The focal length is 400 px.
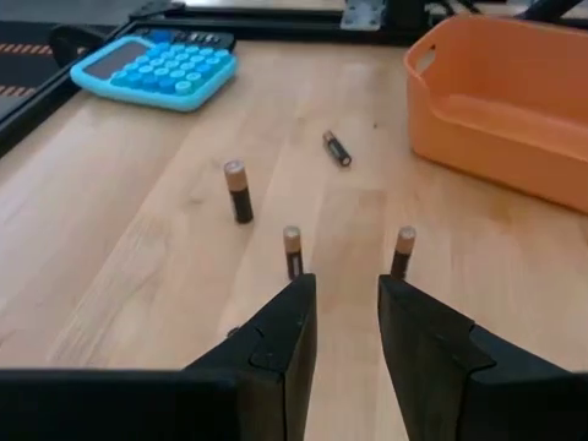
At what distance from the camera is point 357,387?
20.7 centimetres

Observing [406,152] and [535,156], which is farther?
[406,152]

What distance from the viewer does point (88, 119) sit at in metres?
0.414

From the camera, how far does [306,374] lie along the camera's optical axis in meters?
0.087

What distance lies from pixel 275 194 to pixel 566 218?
0.723 ft

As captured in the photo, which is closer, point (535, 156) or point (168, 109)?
point (535, 156)

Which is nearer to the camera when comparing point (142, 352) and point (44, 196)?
point (142, 352)

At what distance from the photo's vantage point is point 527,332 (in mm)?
221

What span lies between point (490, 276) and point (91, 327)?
251 mm

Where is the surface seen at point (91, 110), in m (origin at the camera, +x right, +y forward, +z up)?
(-0.211, 0.426, 0.115)

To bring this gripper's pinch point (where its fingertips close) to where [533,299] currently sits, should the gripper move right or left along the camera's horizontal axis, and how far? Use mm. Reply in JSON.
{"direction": "right", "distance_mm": 132}

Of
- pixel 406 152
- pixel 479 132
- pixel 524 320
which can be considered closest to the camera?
pixel 524 320

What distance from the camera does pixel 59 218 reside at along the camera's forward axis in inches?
12.32

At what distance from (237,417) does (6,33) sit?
3.763 metres

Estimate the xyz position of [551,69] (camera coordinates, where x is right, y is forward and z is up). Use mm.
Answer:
(231, 341, 136)

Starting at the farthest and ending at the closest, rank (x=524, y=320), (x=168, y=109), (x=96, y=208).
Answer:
1. (x=168, y=109)
2. (x=96, y=208)
3. (x=524, y=320)

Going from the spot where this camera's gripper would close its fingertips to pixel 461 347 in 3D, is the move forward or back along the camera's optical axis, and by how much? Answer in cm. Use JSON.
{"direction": "back", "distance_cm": 4.4}

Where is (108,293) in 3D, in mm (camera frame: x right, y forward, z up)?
(-119, 260, -47)

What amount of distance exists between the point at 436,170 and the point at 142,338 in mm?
252

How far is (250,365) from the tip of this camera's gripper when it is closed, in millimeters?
54

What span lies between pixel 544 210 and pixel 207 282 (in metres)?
0.251

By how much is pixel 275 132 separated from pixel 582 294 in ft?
0.907

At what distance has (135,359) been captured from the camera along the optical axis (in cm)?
22.7

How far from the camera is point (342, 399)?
0.203m

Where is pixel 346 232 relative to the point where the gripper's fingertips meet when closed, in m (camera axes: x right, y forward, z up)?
(0.022, 0.176, 0.012)

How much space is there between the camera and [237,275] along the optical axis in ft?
0.866

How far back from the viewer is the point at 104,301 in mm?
256
